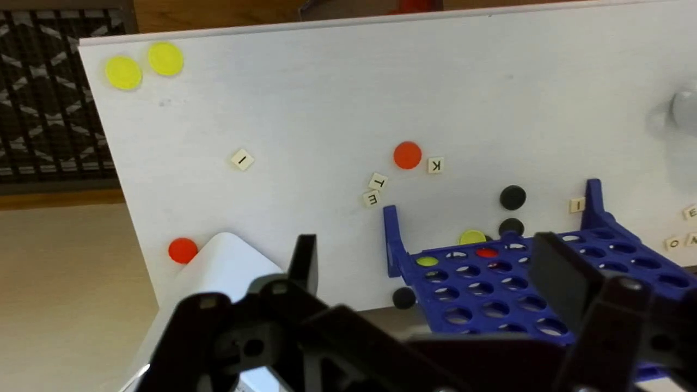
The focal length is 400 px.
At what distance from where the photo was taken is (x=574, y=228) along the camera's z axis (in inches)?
20.83

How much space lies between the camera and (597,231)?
1.532 feet

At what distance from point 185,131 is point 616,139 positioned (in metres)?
0.50

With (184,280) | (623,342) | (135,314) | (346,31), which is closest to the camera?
(623,342)

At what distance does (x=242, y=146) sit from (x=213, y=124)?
0.121ft

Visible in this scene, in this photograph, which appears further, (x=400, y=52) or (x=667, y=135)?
(x=667, y=135)

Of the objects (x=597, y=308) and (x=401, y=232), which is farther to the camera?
(x=401, y=232)

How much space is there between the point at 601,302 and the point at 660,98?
0.50 m

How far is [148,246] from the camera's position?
0.47m

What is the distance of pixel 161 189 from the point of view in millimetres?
453

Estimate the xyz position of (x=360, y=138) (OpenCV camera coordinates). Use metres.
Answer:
(0.010, -0.069, 0.453)

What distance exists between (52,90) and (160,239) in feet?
2.94

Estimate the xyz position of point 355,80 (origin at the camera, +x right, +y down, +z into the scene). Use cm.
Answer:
(0.5, -12.7, 42.9)

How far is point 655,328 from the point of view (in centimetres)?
11.2

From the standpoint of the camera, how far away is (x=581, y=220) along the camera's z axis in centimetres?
52.4

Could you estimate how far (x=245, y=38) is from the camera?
401 mm

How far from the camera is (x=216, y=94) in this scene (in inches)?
16.46

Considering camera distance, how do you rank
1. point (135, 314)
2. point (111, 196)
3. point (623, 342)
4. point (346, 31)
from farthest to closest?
1. point (111, 196)
2. point (135, 314)
3. point (346, 31)
4. point (623, 342)

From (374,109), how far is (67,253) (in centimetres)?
88.8

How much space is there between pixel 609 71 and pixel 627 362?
481mm

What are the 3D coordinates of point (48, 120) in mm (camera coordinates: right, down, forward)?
(-834, -215, 1101)

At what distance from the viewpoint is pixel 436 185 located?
0.48 metres
